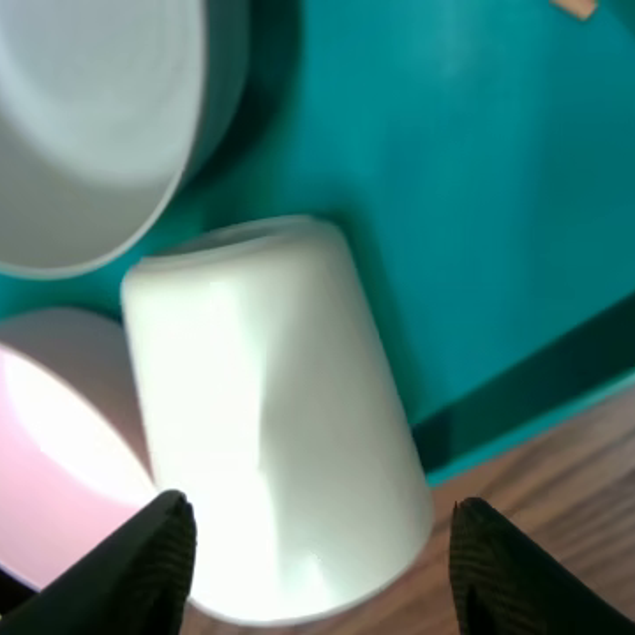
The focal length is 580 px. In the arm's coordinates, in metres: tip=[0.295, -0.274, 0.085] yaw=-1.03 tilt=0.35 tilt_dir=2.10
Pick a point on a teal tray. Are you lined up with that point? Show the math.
Teal tray: pixel (552, 161)
Where the gripper would land: (400, 361)
Offset right in the picture ≈ 0.028 m
Offset up in the picture ≈ 0.046 m
Picture right, in the arm's axes = (cos(yaw), sin(yaw)) = (cos(-1.03), sin(-1.03)) = (0.515, -0.857)
Picture up, in the arm's axes = (-sin(yaw), cos(yaw)) = (0.857, 0.515)
Move = offset right × picture right + offset up × picture up = 0.028 × (0.515, -0.857) + 0.046 × (0.857, 0.515) = (0.054, 0.000) m
New position = tip + move = (0.295, -0.274) + (0.054, 0.000) = (0.349, -0.274) m
Distance to move = √(0.054² + 0.000²) = 0.054 m
Lined up (within 0.02 m)? 0.054 ≥ 0.02, so no
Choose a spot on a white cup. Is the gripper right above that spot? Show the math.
White cup: pixel (274, 417)
Where the gripper would land: (400, 361)
Offset right in the picture ≈ -0.021 m
Offset up in the picture ≈ -0.004 m
Picture right, in the arm's axes = (cos(yaw), sin(yaw)) = (cos(-1.03), sin(-1.03)) = (0.515, -0.857)
Picture up, in the arm's axes = (-sin(yaw), cos(yaw)) = (0.857, 0.515)
Move = offset right × picture right + offset up × picture up = -0.021 × (0.515, -0.857) + (-0.004) × (0.857, 0.515) = (-0.014, 0.016) m
New position = tip + move = (0.295, -0.274) + (-0.014, 0.016) = (0.281, -0.258) m
Distance to move = √((-0.014)² + 0.016²) = 0.021 m
Lined up (within 0.02 m)? 0.021 ≥ 0.02, so no
